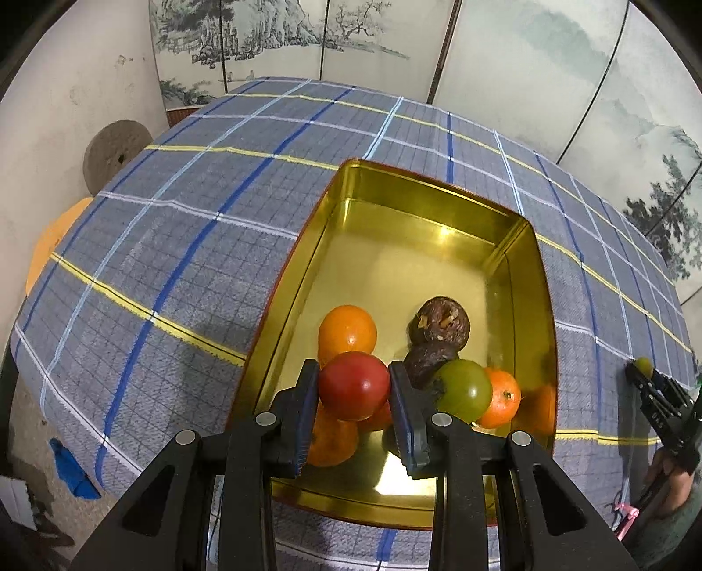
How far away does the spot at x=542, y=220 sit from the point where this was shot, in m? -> 0.287 meters
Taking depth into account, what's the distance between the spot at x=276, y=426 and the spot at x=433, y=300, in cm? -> 13.5 centimeters
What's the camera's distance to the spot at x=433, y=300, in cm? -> 17.7 centimeters
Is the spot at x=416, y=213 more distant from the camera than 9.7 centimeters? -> yes
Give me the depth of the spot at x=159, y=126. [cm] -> 106.9 centimeters
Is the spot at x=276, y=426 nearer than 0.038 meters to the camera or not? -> no
